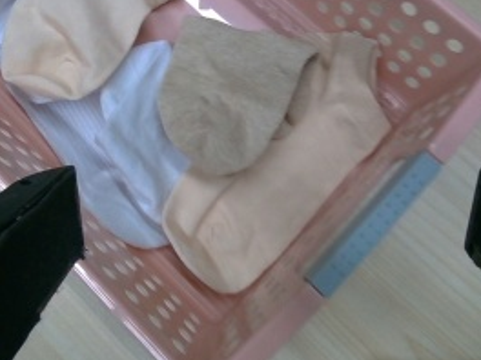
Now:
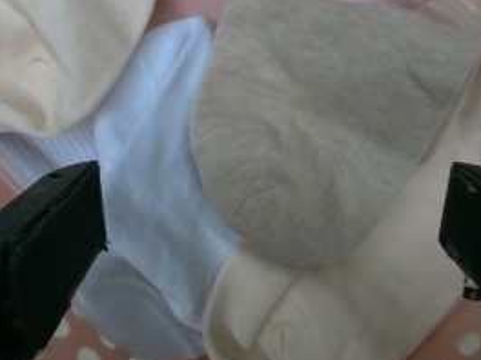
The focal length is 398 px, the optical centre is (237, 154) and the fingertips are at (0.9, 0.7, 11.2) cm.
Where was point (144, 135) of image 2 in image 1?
[131, 99]
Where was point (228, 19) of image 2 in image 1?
[181, 39]
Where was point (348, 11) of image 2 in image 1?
[245, 34]
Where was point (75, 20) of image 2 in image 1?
[94, 36]
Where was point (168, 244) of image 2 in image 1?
[142, 161]
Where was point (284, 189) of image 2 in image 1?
[210, 128]
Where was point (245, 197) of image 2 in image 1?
[188, 133]
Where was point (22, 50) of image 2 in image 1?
[59, 53]
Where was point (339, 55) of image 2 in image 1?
[241, 57]
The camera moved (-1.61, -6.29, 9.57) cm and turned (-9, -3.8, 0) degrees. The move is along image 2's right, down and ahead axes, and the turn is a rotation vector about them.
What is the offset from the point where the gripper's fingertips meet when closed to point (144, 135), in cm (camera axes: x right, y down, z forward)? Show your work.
In image 1: (131, 99)
Lens distortion: small
Without the rotation = (131, 99) rotated by (9, 3.8, 0) degrees = (156, 35)
Shift in y = 35 − 135 = -100 px
Pixels from centre = 35 − 154 = -119 px
Depth = (focal length × move down − pixels from centre × move ahead) / shift = (398 × (-6.29) − (-119) × 9.57) / (-100) = (-2503.42 − (-1138.83)) / (-100) = -1364.59 / (-100) = 13.6 cm
Right of the camera = (x − centre x) × depth / focal length = (144 − 237) × 13.6 / 398 = -3.2 cm
Down from the camera = (y − centre y) × depth / focal length = (135 − 154) × 13.6 / 398 = -0.6 cm
From the fingertips = (right, down, depth) − fingertips = (-3.2, -0.6, 13.6) − (0.9, 0.7, 11.2) = (-4.1, -1.3, 2.4) cm
Would the fingertips close on that exact spot? no
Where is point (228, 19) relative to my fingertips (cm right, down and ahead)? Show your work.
In image 1: (181, 39)
Lens distortion: small
Without the rotation = (181, 39) rotated by (9, 3.8, 0) degrees = (205, -31)
Shift in y = -31 − 19 = -50 px
Pixels from centre = -31 − 154 = -185 px
Depth = (focal length × move down − pixels from centre × move ahead) / shift = (398 × (-6.29) − (-185) × 9.57) / (-50) = (-2503.42 − (-1770.45)) / (-50) = -732.97 / (-50) = 14.7 cm
Right of the camera = (x − centre x) × depth / focal length = (228 − 237) × 14.7 / 398 = -0.3 cm
Down from the camera = (y − centre y) × depth / focal length = (19 − 154) × 14.7 / 398 = -5.0 cm
From the fingertips = (right, down, depth) − fingertips = (-0.3, -5.0, 14.7) − (0.9, 0.7, 11.2) = (-1.2, -5.7, 3.5) cm
Would the fingertips close on that exact spot? no
